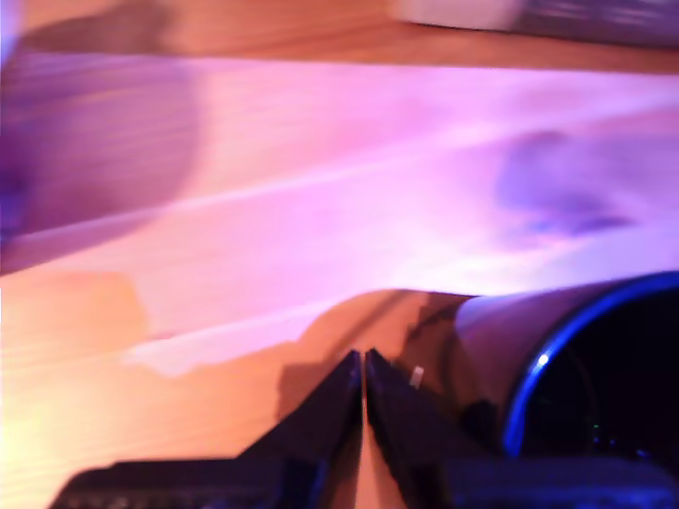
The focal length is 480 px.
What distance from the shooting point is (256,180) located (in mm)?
188

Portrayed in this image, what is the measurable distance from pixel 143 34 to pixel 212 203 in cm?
7.3

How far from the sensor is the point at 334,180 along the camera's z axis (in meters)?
0.190

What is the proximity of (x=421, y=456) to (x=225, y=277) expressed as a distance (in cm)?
12.3

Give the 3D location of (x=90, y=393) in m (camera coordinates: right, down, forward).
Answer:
(-0.094, 0.047, 0.173)

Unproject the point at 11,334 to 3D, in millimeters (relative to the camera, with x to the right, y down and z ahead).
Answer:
(-122, 25, 173)

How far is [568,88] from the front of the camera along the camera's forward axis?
0.669 feet

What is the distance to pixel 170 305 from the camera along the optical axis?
179mm

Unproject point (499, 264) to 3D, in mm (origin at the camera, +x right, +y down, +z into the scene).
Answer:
(59, 0, 192)

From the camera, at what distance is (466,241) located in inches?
7.56

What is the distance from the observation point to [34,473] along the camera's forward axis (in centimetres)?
16.8

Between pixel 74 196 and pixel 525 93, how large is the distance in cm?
18.3

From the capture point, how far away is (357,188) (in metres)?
0.191

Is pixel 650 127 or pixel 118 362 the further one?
pixel 650 127

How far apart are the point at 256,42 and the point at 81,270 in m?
0.111

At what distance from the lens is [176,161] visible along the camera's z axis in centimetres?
18.6

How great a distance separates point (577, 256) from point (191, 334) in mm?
155

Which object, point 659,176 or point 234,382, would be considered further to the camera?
point 659,176

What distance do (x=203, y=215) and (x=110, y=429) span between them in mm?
84

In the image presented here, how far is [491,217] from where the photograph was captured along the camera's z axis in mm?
194

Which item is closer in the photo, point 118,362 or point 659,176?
point 118,362
